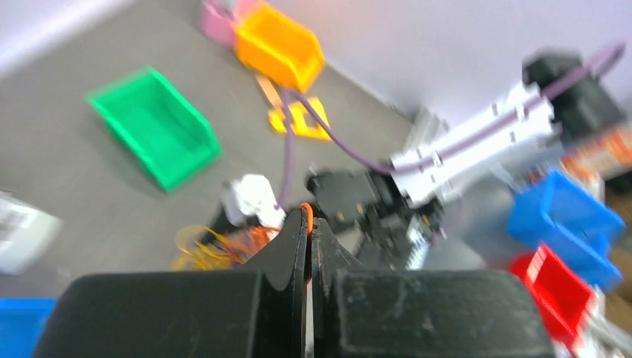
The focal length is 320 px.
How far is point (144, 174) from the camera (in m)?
0.564
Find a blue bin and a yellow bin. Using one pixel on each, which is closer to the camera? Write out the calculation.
Blue bin: pixel (572, 210), depth ≈ 78.6 cm
Yellow bin: pixel (284, 63), depth ≈ 66.6 cm
Depths: 66.6 < 78.6
Answer: yellow bin
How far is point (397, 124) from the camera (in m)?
0.811
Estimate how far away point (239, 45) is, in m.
0.687
